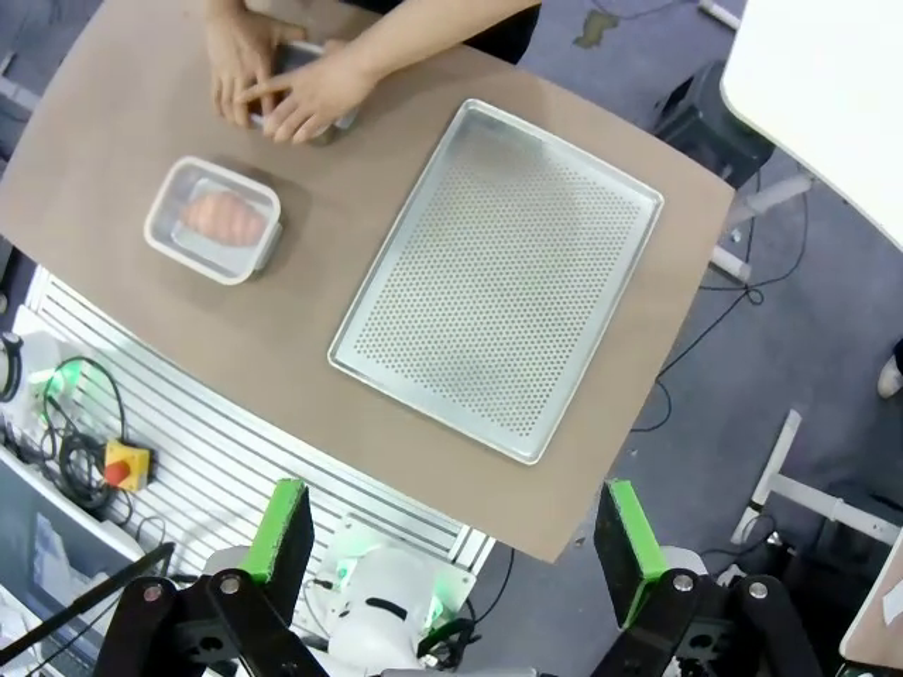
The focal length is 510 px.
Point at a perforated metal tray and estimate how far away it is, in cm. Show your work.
Pixel: (481, 310)
Endpoints: (428, 414), (569, 144)
Size in pixels = √((569 − 428)² + (414 − 144)²) = 305 px
Physical size ≈ 40.9 cm
Depth = focal length × physical size ÷ size in pixels = 510 × 40.9 ÷ 305 = 68.4 cm
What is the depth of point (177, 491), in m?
0.80
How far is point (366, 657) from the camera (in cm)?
52.1
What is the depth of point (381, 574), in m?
0.70
